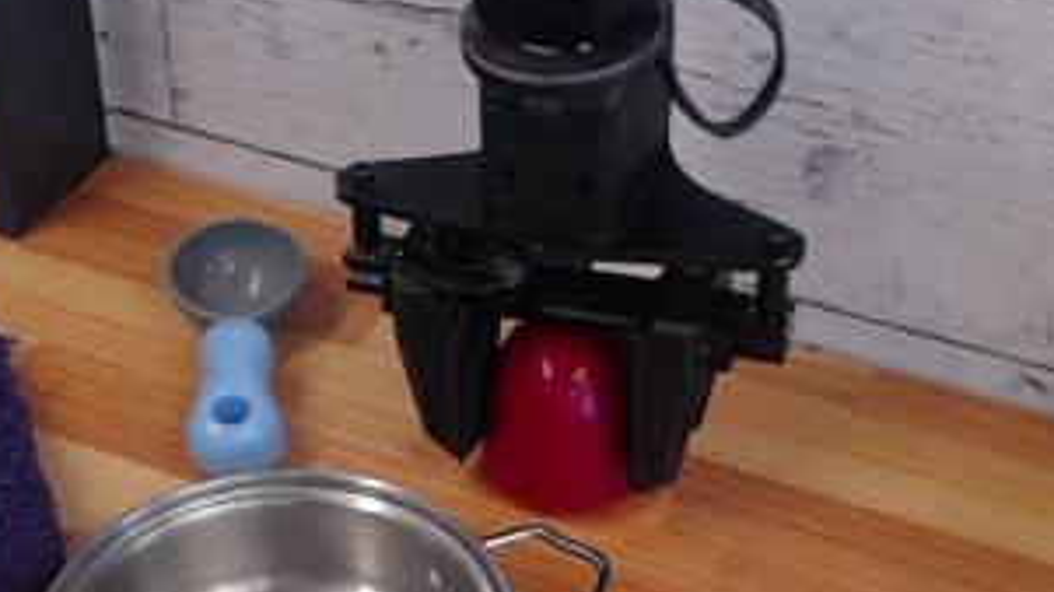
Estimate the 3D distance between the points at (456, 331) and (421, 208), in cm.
3.0
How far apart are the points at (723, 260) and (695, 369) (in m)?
0.025
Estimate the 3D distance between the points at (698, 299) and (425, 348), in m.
0.064
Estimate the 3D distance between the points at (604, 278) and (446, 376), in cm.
4.2
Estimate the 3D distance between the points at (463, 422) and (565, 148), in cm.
8.5
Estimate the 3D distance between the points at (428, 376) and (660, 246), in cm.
6.6
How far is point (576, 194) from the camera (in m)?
0.433
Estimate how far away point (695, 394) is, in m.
0.456
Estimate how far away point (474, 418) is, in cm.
50.0
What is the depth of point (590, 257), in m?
0.443
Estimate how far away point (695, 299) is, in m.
0.448
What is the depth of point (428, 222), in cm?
45.6
